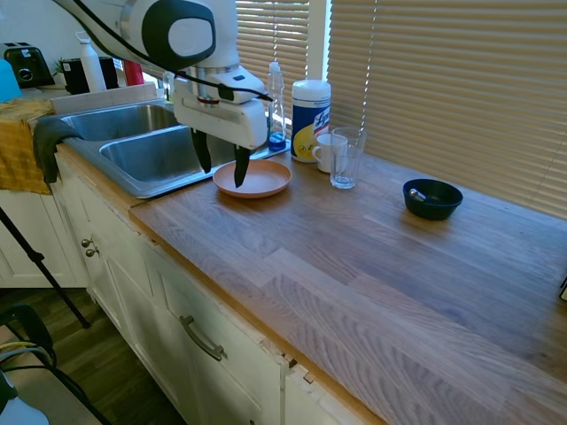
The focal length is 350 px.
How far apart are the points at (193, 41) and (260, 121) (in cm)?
15.5
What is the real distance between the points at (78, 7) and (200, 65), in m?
0.17
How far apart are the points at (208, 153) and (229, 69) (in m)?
0.19
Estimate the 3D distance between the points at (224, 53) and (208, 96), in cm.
7.0
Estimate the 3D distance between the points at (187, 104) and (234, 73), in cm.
12.7
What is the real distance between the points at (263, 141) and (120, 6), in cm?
26.6
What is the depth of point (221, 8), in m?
0.49
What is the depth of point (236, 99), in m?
0.53
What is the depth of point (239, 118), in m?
0.57
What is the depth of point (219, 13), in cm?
49.4
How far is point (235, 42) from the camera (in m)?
0.54
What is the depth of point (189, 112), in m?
0.64
